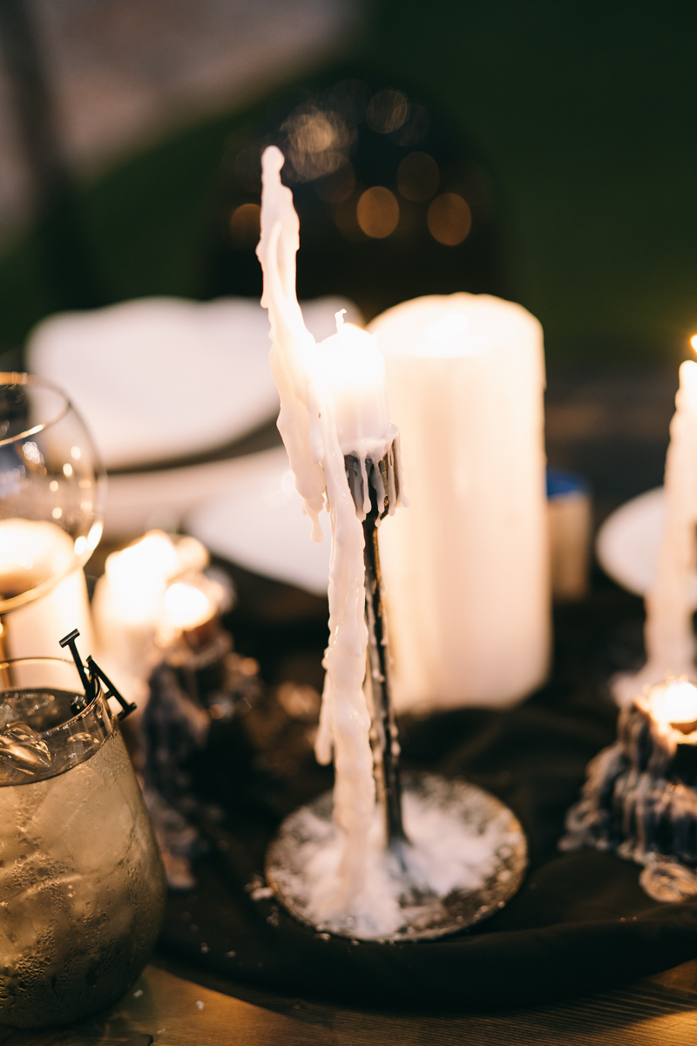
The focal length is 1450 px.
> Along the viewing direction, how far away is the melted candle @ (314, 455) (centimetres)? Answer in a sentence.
The camera sees the melted candle @ (314, 455) at a depth of 46.0 centimetres.
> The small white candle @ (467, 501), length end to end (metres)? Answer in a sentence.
The longest measurement of the small white candle @ (467, 501) is around 0.173 metres.
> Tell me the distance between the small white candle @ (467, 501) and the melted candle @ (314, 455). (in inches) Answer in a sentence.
The direct distance between the small white candle @ (467, 501) and the melted candle @ (314, 455) works out to 6.4 inches.
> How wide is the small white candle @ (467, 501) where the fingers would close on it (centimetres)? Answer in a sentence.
The physical width of the small white candle @ (467, 501) comes out to 6.4 centimetres.
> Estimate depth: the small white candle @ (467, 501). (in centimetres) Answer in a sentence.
Along the camera's viewing axis, the small white candle @ (467, 501) is 60.9 centimetres out.
